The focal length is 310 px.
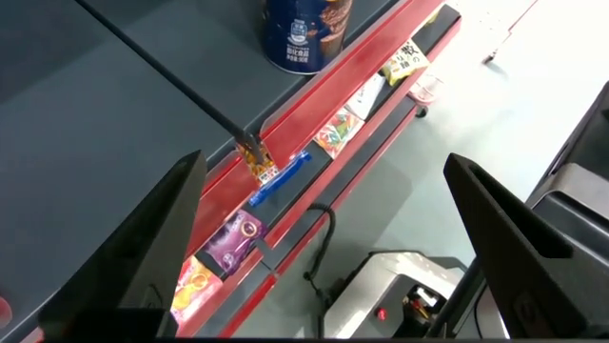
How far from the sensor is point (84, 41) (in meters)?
0.256

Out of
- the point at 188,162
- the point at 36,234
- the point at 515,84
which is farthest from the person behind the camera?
the point at 515,84

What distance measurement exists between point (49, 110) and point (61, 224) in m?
0.092

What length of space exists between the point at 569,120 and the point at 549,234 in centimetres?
198.6

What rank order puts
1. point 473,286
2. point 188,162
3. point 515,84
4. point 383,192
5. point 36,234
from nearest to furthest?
point 188,162 → point 36,234 → point 473,286 → point 383,192 → point 515,84

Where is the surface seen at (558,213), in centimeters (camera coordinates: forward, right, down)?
(38.7, 31.6, 4.4)

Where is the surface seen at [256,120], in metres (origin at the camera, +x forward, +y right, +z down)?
(0.235, -0.035, -0.043)

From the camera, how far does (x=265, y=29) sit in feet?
0.777

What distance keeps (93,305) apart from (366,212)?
4.036 ft

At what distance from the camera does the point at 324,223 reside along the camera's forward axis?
1170 millimetres

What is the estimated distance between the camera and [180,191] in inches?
4.09

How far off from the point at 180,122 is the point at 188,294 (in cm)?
41.8

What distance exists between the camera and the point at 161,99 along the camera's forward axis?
0.238m

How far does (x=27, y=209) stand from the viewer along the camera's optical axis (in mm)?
200

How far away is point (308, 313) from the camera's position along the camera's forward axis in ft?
3.459

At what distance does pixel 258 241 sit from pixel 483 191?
533 millimetres

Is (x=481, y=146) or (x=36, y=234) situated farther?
(x=481, y=146)

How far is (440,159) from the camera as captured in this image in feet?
4.597

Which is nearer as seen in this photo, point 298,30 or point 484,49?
point 298,30

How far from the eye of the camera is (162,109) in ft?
0.772

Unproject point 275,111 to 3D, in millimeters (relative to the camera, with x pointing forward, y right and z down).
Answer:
(236, -21, -49)

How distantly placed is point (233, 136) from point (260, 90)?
4.3 centimetres
